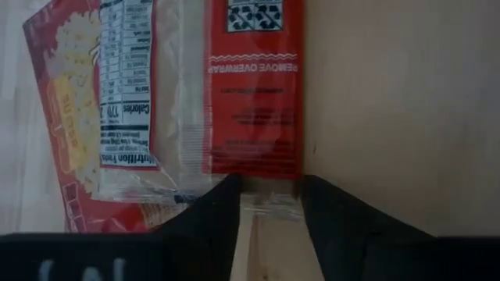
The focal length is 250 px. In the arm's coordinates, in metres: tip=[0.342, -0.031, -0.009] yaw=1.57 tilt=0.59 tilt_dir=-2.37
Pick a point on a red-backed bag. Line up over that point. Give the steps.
Red-backed bag: pixel (254, 37)
Spot straight below the gripper: (275, 186)
Gap right in the picture ≈ 0.000 m
Gap up in the picture ≈ 0.058 m
Picture right, in the arm's axes = (cos(yaw), sin(yaw)) = (cos(1.57), sin(1.57)) = (0.001, 1.000)
Picture up, in the arm's axes = (-sin(yaw), cos(yaw)) = (-1.000, 0.001)
Move = gap right × picture right + gap up × picture up = 0.000 × (0.001, 1.000) + 0.058 × (-1.000, 0.001) = (-0.058, 0.000) m
New position = tip + move = (0.342, -0.031) + (-0.058, 0.000) = (0.284, -0.031) m
Length of the move = √((-0.058)² + 0.000²) = 0.058 m
Lined up before the move (within 0.02 m)? 0.058 ≥ 0.02, so no
